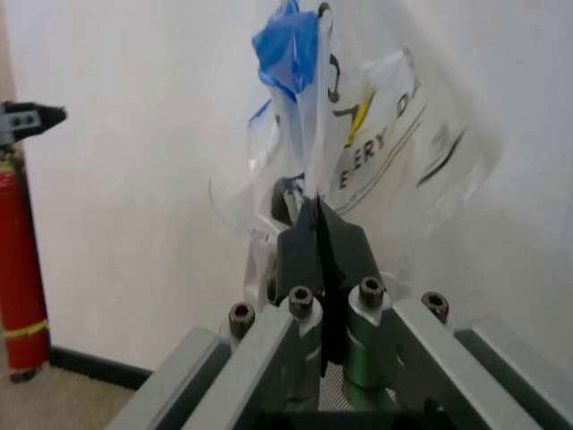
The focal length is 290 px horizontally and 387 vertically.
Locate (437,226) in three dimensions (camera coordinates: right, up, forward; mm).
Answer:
(268, -10, 496)

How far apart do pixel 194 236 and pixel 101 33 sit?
0.390 meters

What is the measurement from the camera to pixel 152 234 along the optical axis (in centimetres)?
67.1

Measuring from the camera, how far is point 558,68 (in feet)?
1.384

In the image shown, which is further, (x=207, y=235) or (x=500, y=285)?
(x=207, y=235)

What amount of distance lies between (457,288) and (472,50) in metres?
0.293

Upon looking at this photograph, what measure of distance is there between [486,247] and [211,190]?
0.513 m

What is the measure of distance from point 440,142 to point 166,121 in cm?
52.9

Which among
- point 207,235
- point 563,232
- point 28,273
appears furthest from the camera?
point 28,273

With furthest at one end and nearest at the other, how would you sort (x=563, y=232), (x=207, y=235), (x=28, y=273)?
(x=28, y=273), (x=207, y=235), (x=563, y=232)

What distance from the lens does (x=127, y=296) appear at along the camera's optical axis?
71.9 centimetres

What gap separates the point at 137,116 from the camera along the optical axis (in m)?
0.637

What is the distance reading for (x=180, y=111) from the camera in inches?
23.82

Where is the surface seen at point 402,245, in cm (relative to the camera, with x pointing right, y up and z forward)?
(21.0, -3.6, 50.3)

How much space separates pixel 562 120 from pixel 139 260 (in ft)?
2.718

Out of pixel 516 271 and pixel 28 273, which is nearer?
pixel 516 271

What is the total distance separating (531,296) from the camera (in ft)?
1.550

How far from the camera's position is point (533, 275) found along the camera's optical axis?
468 mm

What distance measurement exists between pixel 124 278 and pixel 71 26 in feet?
1.471

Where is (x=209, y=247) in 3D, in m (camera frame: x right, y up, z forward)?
(-0.158, -0.048, 0.633)

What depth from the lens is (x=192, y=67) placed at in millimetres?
583

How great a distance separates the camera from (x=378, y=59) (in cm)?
47.9

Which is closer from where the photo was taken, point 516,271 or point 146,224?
point 516,271
